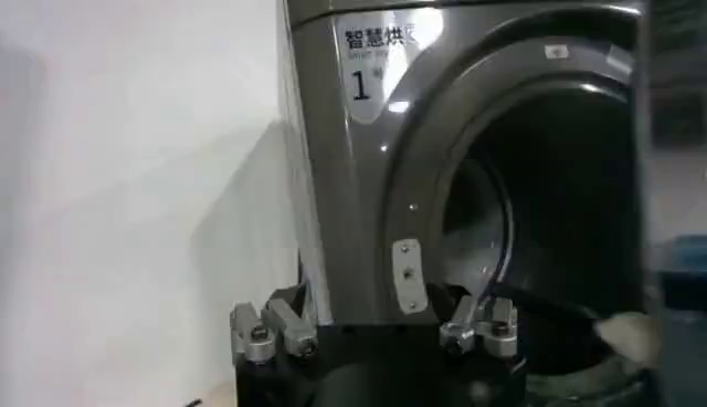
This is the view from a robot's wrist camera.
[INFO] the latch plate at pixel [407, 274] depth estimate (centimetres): 43.1
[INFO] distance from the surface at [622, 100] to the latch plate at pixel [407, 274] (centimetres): 36.0
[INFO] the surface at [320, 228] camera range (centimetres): 43.1
